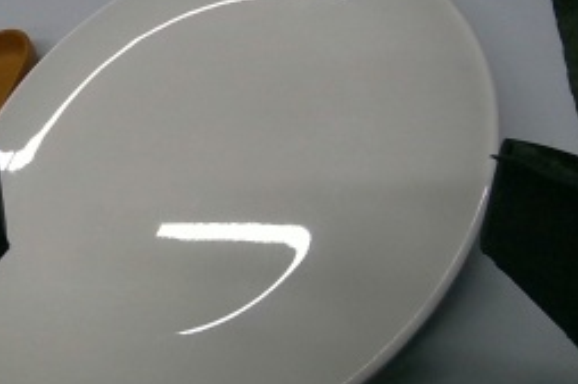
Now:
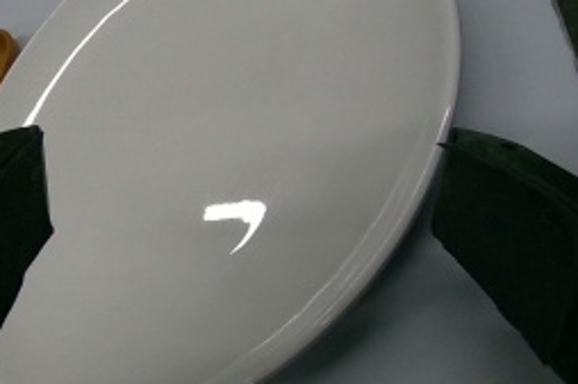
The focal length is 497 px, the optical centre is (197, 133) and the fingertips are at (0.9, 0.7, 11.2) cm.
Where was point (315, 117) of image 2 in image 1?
[342, 166]
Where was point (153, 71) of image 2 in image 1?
[178, 98]
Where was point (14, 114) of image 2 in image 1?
[29, 119]
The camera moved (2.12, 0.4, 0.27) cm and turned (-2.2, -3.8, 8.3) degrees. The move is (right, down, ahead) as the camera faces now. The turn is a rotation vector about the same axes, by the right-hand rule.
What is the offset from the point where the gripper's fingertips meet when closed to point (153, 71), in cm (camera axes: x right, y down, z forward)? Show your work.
In image 1: (178, 98)
Lens distortion: small
Corrected for the turn = (178, 98) rotated by (2.2, 3.8, -8.3) degrees = (205, 80)
Disparity in x = 205 - 153 = 52 px
Pixels from centre = 205 - 197 = 8 px
Depth = (focal length · move right - pixels from centre · move ahead) / disparity = (497 · 2.12 - 8 · 0.27) / 52 = (1053.64 - 2.16) / 52 = 1051.48 / 52 = 20.2 cm
Right of the camera = (x - centre x) · depth / focal length = (153 - 197) · 20.2 / 497 = -1.8 cm
Down from the camera = (y - centre y) · depth / focal length = (71 - 133) · 20.2 / 497 = -2.5 cm
From the fingertips = (right, down, depth) - fingertips = (-1.8, -2.5, 20.2) - (0.9, 0.7, 11.2) = (-2.7, -3.2, 9.0) cm
Between the fingers? no
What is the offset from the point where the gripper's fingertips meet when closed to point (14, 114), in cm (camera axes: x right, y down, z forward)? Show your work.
In image 1: (29, 119)
Lens distortion: small
Corrected for the turn = (29, 119) rotated by (2.2, 3.8, -8.3) degrees = (63, 122)
Disparity in x = 63 - 14 = 49 px
Pixels from centre = 63 - 197 = -134 px
Depth = (focal length · move right - pixels from centre · move ahead) / disparity = (497 · 2.12 - (-134) · 0.27) / 49 = (1053.64 - (-36.18)) / 49 = 1089.82 / 49 = 22.2 cm
Right of the camera = (x - centre x) · depth / focal length = (14 - 197) · 22.2 / 497 = -8.2 cm
Down from the camera = (y - centre y) · depth / focal length = (114 - 133) · 22.2 / 497 = -0.8 cm
From the fingertips = (right, down, depth) - fingertips = (-8.2, -0.8, 22.2) - (0.9, 0.7, 11.2) = (-9.1, -1.5, 11.0) cm
Between the fingers? no
